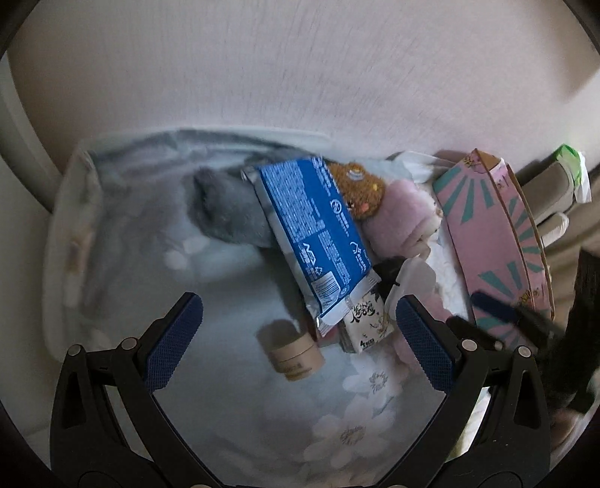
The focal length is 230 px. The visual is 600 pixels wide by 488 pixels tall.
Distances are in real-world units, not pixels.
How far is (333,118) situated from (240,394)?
261 mm

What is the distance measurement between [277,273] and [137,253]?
4.86 inches

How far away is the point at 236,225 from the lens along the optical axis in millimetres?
187

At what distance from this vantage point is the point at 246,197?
0.186 metres

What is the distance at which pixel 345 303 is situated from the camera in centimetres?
18.8

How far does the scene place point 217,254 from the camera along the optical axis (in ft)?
0.603

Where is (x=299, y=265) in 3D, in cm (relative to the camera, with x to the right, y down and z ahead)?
(0.0, 2.1, 17.2)

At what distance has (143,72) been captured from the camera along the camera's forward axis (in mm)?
115

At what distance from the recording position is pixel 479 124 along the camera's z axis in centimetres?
21.5

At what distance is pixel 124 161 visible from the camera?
17.3 centimetres

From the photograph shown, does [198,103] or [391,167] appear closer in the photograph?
[198,103]

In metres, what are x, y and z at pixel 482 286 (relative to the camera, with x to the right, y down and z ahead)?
(0.263, 0.071, 0.253)

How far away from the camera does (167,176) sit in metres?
0.191

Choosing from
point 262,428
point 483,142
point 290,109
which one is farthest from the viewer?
point 483,142

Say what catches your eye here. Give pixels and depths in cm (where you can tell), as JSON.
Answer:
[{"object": "brown plush", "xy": [360, 191], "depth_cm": 22.9}, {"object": "white tissue pack", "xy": [365, 323], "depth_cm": 19.2}, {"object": "blue packet", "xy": [319, 232]}, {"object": "small beige jar", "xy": [294, 357], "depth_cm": 15.6}, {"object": "pink plush", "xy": [398, 217], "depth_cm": 22.7}, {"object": "floral tray", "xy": [113, 232], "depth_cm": 15.5}]

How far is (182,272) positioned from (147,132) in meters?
0.140

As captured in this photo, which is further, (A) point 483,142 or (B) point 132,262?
(A) point 483,142

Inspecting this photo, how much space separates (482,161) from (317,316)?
319 mm
